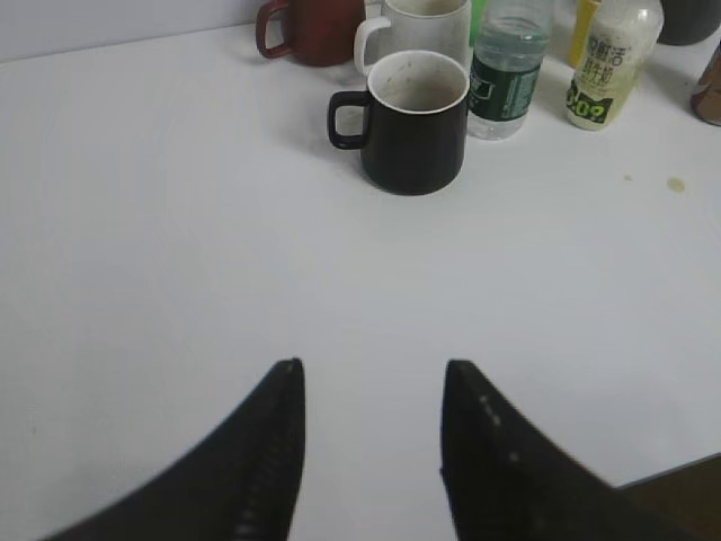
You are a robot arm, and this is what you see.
Find the gripper displacement, left-right and up-down in the camera view, that aligns it with the bottle located at (512, 44). Give it in mm. Digits only. Count left and up as positive.
-117, 67

gripper has to go right for the black cup located at (411, 141)? True or false?
True.

How far back from the lens is the black cup located at (411, 141) (mm)? Digits only.
433

How far in the gripper's pointing direction does the white mug lie beyond the fingertips (mm)? Digits only.
438

Determine if the end effector, advanced 910mm along its pointing direction, would still be short of the bottle located at (512, 44). True or false?
False.

Would you need to slide right to line up with the white mug? True or false?
True.

